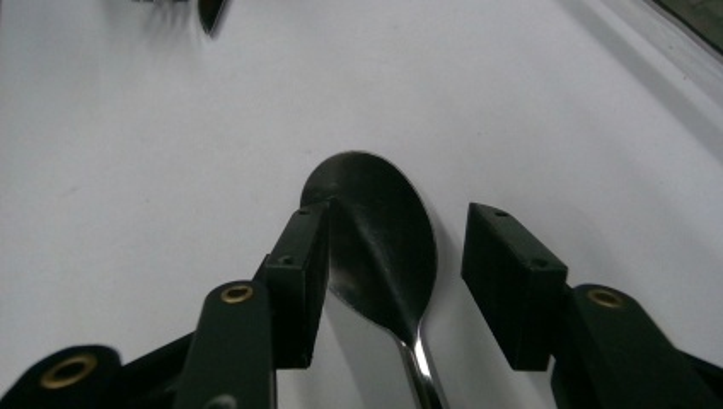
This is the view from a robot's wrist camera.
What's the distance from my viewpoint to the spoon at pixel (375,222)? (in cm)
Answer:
The camera is 9.8 cm from the spoon at pixel (375,222).
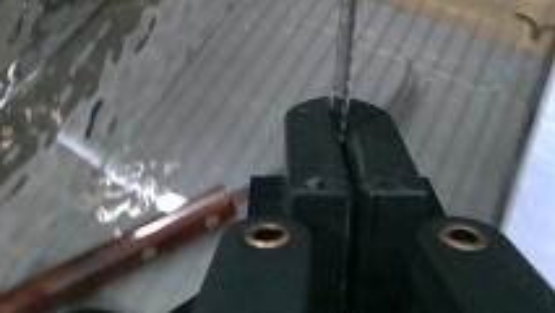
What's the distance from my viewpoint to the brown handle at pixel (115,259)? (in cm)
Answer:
The camera is 21.7 cm from the brown handle at pixel (115,259).
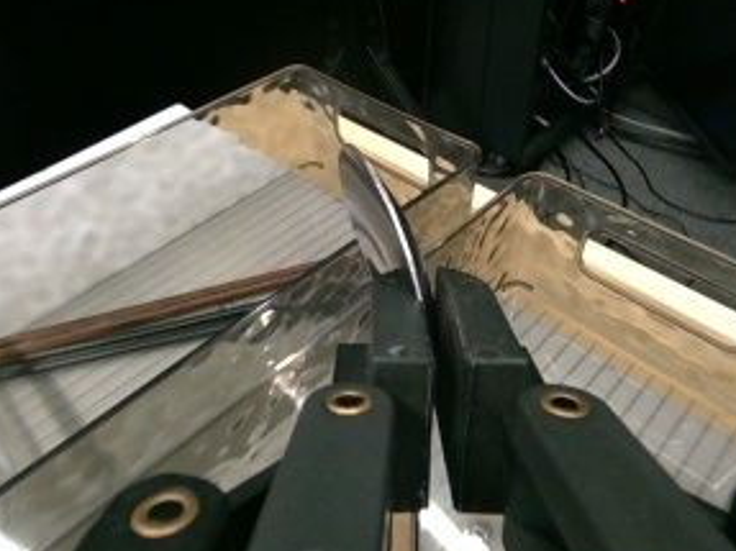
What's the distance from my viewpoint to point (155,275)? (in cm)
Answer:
The camera is 34.2 cm from point (155,275).
